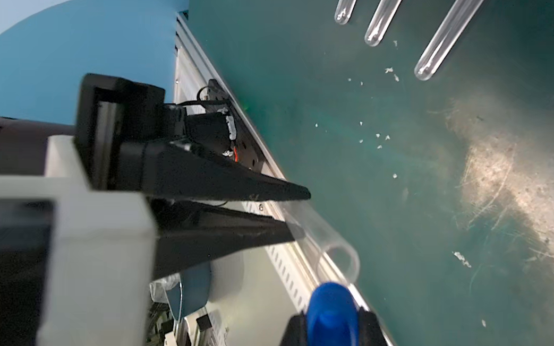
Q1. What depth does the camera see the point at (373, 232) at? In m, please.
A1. 0.332 m.

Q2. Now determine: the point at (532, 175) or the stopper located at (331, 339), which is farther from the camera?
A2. The point at (532, 175).

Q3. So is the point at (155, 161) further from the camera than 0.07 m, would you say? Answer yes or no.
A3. Yes.

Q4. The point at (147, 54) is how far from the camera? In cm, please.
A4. 74.6 cm.

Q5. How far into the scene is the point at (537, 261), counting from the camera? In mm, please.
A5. 207 mm.

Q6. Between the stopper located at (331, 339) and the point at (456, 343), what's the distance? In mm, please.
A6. 240 mm.

